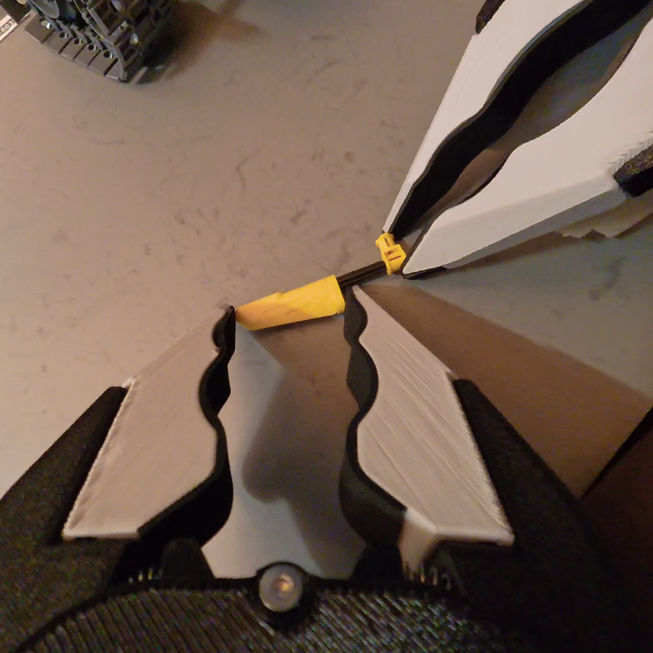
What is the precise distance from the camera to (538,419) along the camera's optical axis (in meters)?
0.138

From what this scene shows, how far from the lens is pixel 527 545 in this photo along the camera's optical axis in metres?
0.063

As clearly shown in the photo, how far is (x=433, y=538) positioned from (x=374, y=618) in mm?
19

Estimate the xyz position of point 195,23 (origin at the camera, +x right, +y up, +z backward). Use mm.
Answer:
(-70, 159, -204)

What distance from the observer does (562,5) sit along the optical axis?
109 millimetres

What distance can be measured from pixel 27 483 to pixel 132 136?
7.09 inches

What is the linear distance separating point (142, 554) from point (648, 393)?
158mm

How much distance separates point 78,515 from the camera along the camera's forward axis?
0.059 m

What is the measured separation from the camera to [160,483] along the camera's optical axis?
6.6 centimetres

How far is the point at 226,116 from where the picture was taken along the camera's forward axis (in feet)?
0.609

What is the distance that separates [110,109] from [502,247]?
0.199 m

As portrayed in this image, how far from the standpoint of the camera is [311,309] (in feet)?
0.484

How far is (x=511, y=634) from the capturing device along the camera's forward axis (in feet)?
0.159

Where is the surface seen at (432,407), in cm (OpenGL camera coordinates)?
(2.4, -1.9, -8.9)

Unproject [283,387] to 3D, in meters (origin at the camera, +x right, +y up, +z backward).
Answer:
(-0.017, -0.024, -0.147)

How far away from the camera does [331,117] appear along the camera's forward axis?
18.0 centimetres
